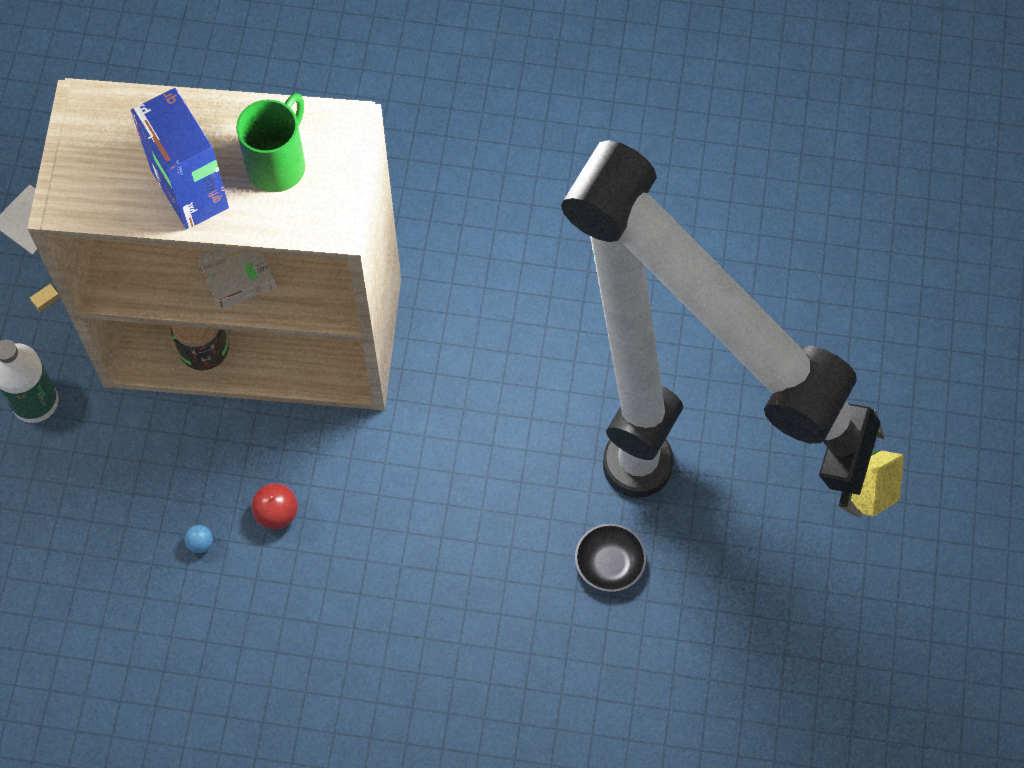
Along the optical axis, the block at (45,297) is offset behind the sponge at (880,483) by 0.5 meters.
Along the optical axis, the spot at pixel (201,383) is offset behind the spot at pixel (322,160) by 0.4 meters.
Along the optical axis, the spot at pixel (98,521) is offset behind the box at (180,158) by 0.5 meters.
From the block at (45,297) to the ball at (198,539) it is 0.5 meters.
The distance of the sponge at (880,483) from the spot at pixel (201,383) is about 1.0 meters.
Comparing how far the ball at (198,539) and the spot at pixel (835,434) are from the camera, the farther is the ball at (198,539).
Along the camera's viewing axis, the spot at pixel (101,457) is 2.9 meters out.
